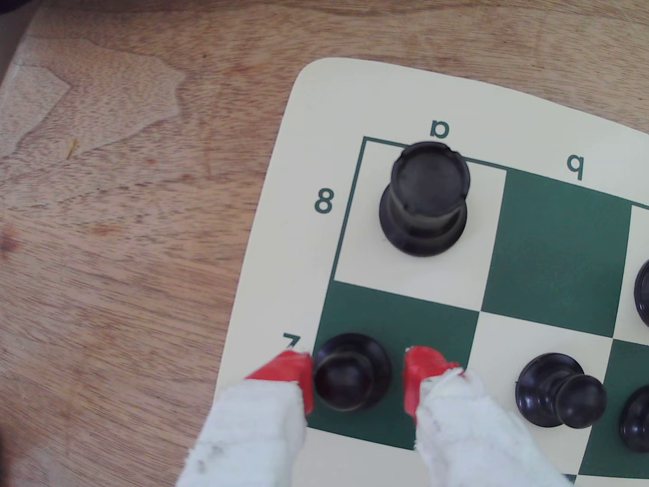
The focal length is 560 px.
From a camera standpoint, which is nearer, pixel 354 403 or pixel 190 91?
pixel 354 403

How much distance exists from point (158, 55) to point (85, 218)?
54mm

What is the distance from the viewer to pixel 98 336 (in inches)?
5.62

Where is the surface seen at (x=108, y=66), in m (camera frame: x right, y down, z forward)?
(-0.070, -0.057, 0.157)

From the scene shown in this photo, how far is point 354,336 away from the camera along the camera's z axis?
12.9 centimetres

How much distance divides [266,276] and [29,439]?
0.097 metres

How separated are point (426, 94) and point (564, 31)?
0.050 m

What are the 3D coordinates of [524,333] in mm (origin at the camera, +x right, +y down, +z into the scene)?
(49, 22, 128)

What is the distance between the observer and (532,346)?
127mm

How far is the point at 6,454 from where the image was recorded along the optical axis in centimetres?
14.2

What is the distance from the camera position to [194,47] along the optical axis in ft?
0.502

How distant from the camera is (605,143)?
0.435 feet

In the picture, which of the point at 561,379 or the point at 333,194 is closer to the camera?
the point at 561,379

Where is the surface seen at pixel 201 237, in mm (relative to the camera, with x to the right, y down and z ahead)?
(-32, -2, 143)

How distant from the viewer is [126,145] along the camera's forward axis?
150 millimetres

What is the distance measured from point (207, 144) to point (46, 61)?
0.259 feet

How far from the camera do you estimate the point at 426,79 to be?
14.1cm

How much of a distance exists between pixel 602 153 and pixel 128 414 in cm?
14.8

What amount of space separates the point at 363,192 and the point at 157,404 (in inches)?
3.07

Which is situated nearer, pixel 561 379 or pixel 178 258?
pixel 561 379

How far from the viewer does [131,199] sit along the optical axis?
147 mm
